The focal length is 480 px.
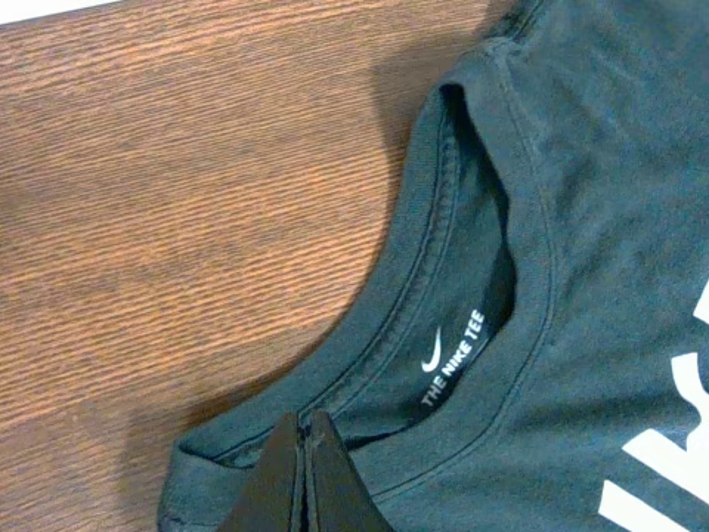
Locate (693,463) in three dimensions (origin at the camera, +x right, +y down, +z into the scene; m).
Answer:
(0.150, 0.087, 0.225)

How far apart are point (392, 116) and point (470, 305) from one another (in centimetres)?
8.7

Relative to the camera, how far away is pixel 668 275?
229 millimetres

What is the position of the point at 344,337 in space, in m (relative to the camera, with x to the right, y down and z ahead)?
(-0.004, 0.029, 0.193)

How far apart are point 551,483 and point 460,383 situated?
0.058 m

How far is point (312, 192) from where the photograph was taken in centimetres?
19.6

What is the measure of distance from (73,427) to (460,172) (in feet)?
0.605

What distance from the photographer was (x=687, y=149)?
0.785 feet

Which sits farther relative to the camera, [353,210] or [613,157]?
[613,157]

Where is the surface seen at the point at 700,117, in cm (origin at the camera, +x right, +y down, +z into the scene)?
(16.5, -7.1, 24.4)

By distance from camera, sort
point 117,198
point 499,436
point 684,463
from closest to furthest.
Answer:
point 117,198 → point 499,436 → point 684,463

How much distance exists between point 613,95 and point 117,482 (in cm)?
27.0

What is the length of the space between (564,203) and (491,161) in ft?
0.128

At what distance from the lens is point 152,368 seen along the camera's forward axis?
175mm

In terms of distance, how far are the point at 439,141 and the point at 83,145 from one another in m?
0.145

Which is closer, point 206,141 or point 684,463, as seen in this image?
point 206,141

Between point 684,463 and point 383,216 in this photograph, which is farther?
point 684,463

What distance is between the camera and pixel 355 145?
0.202m

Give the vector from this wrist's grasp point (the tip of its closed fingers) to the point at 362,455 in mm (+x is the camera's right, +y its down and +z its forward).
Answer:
(13, 39, 91)

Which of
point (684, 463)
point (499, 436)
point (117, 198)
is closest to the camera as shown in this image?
point (117, 198)

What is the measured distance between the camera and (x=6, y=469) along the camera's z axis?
0.160 meters

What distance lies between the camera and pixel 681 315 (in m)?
0.229

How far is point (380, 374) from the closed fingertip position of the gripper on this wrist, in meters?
0.102

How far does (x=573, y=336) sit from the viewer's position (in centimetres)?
21.3

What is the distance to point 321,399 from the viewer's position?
18.7cm

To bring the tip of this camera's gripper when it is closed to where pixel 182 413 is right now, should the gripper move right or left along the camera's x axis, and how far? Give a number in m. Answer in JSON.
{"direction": "left", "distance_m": 0.056}

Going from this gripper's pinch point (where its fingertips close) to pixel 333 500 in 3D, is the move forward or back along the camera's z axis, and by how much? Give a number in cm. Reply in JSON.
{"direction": "back", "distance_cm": 3.3}
